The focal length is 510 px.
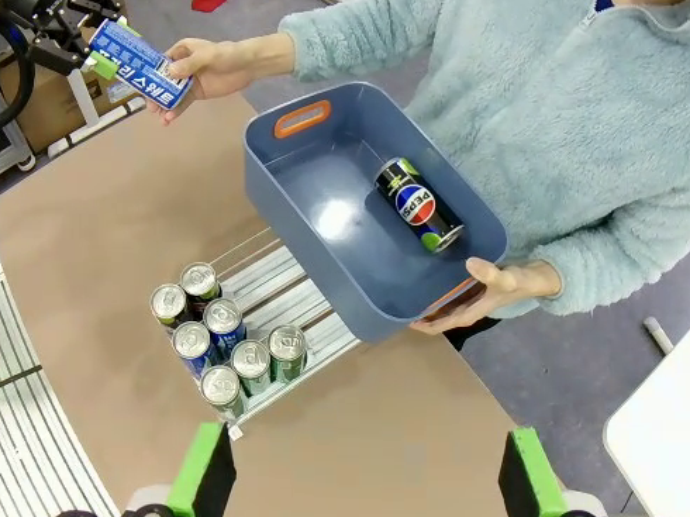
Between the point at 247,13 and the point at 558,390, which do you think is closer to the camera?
the point at 558,390

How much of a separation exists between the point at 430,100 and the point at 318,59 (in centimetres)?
17.9

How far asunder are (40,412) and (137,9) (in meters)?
2.40

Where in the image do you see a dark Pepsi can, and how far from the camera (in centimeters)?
(418, 203), 59.4 centimeters

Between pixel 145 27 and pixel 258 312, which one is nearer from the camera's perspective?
pixel 258 312

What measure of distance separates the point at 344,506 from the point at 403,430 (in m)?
0.15

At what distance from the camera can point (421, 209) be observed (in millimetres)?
594

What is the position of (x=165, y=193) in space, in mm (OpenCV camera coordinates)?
(-336, -124, 909)

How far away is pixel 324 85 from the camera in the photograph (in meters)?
2.24

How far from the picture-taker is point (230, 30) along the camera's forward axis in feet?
7.80

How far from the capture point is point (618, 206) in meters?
0.59

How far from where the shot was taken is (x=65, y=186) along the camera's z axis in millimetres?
897

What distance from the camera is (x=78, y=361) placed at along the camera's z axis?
750 mm

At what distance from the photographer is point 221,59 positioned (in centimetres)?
59.3

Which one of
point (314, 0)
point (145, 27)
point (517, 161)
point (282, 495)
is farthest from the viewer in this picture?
point (314, 0)

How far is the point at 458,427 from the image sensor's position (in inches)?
29.97

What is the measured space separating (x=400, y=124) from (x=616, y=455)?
0.68 meters

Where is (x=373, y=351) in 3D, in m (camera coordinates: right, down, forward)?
(0.046, 0.149, 0.807)
